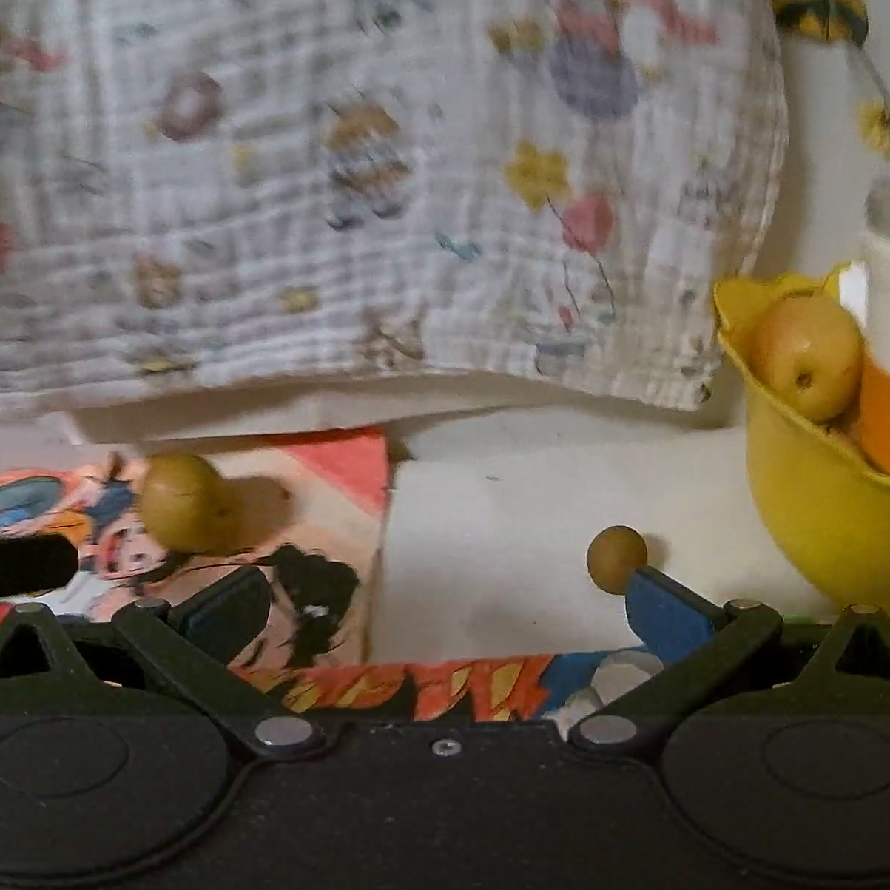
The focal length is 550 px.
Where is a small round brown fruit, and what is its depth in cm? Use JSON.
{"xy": [615, 554], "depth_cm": 22.0}
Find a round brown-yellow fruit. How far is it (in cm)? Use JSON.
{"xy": [188, 510], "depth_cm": 26.2}
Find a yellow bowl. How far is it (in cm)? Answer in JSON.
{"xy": [825, 517], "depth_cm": 16.6}
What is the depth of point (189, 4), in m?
0.174
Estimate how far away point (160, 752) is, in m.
0.047
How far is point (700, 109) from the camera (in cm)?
18.5
